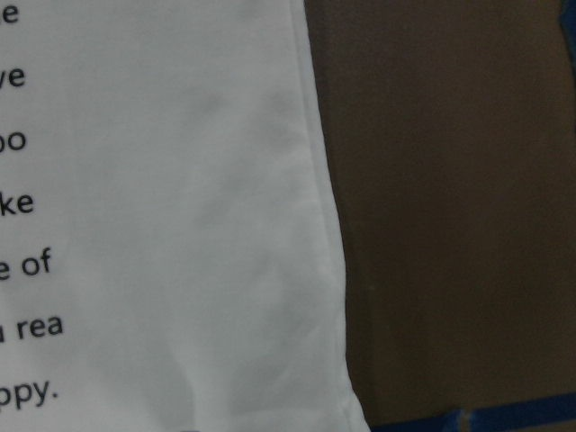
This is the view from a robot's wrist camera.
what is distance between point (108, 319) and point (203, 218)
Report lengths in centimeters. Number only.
5

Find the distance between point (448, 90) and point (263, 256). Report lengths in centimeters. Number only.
9

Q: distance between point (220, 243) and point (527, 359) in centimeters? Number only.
12

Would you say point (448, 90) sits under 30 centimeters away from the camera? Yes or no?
yes

